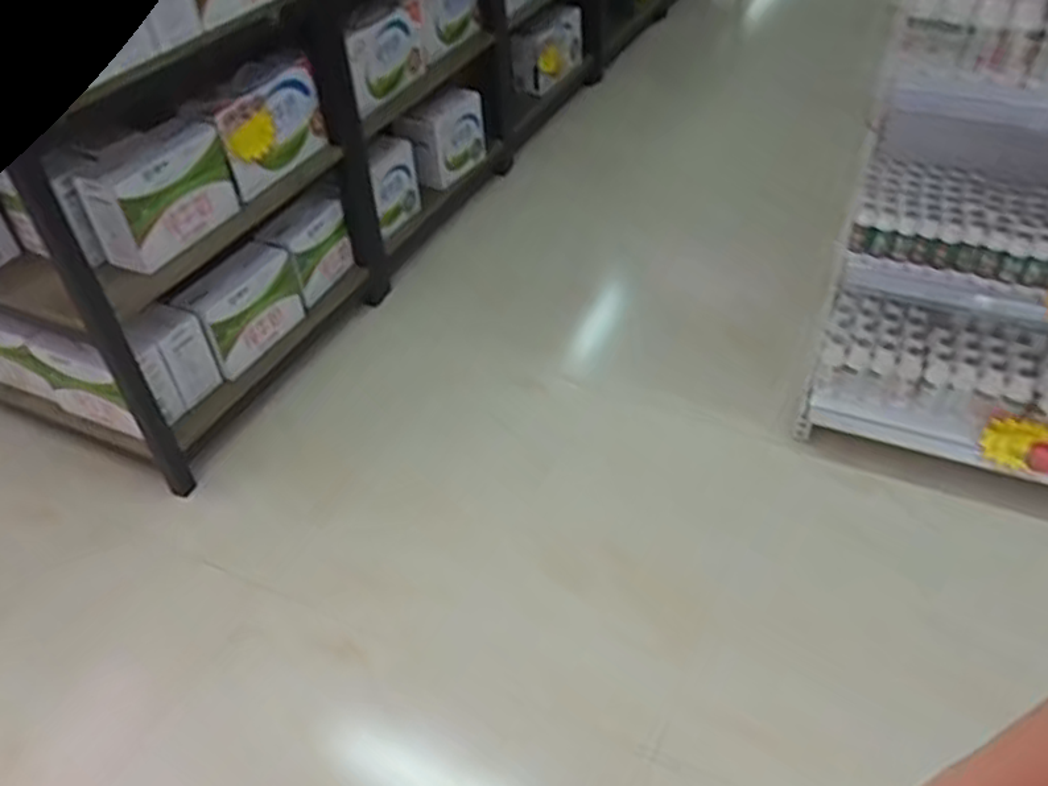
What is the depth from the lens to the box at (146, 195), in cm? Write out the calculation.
Edge pixels: (89, 223), (226, 160)
True span parallel to the image plane ≈ 30.1 cm
Span in the image = √((226 - 89)² + (223 - 160)²) = 151 px
Focal length ≈ 830 px
Distance from the camera = focal length · true span / span in the image = 830 · 30.1 / 151 = 165.5 cm
